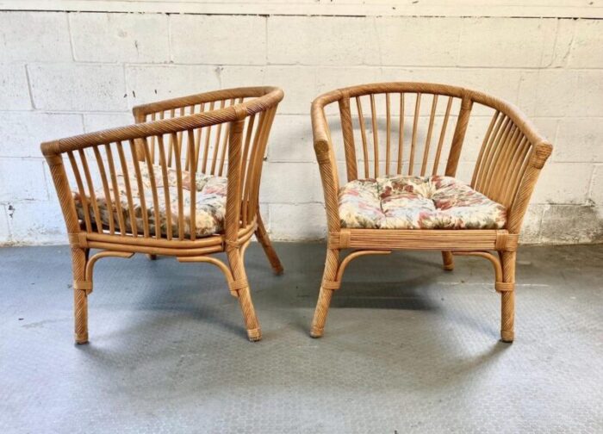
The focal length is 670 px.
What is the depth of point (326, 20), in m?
2.381
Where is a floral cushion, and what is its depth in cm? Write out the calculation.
Pixel: (417, 204)
Opposite edges: (339, 201), (505, 209)
Size in the image = √((505 - 339)² + (209 - 201)²) = 166 px
Physical size ≈ 49.6 cm
Distance = focal length × physical size / size in the image = 670 × 49.6 / 166 = 200.2 cm
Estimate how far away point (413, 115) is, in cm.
247.2
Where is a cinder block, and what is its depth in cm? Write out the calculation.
Pixel: (321, 40)
Opposite edges: (268, 39), (376, 42)
Size in the image = √((376 - 268)² + (42 - 39)²) = 108 px
Physical size ≈ 38.9 cm
Distance = focal length × physical size / size in the image = 670 × 38.9 / 108 = 241.3 cm
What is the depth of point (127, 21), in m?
2.374
